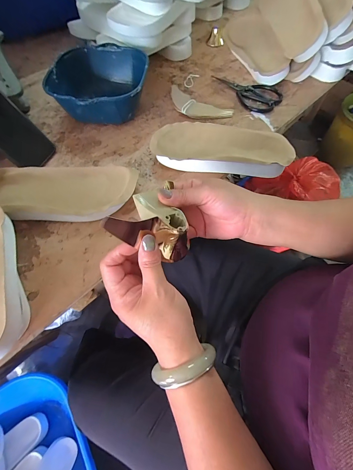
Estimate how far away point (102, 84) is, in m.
0.43
